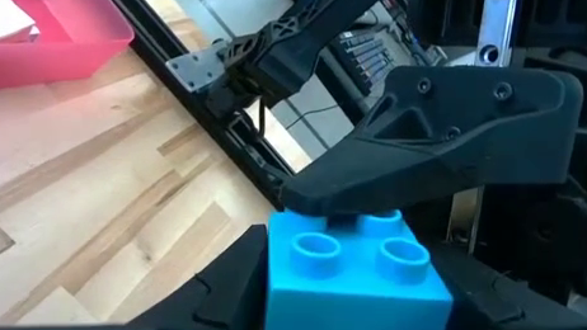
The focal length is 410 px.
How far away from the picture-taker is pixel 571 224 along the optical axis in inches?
5.18

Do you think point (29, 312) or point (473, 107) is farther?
point (29, 312)

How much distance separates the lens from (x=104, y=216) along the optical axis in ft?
1.218

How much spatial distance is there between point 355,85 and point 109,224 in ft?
2.260

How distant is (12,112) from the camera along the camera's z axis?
359mm

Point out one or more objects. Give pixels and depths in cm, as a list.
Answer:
- blue brick (351, 295): 6.9 cm

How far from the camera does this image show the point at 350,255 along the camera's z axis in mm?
80

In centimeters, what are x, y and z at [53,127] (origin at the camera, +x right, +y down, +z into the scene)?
(-22.2, -3.5, 38.2)

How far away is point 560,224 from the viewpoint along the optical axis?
133 mm

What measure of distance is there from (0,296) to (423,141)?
1.000 ft

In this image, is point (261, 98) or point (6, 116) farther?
point (261, 98)

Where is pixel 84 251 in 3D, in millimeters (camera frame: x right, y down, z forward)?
(-173, 72, 339)

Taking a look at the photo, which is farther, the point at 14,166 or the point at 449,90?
the point at 14,166

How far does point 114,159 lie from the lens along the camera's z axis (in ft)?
1.358

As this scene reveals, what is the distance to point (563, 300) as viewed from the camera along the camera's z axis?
134 mm

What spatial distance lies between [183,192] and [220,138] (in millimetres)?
115

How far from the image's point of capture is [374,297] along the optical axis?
0.228 feet

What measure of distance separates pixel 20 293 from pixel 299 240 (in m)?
0.296
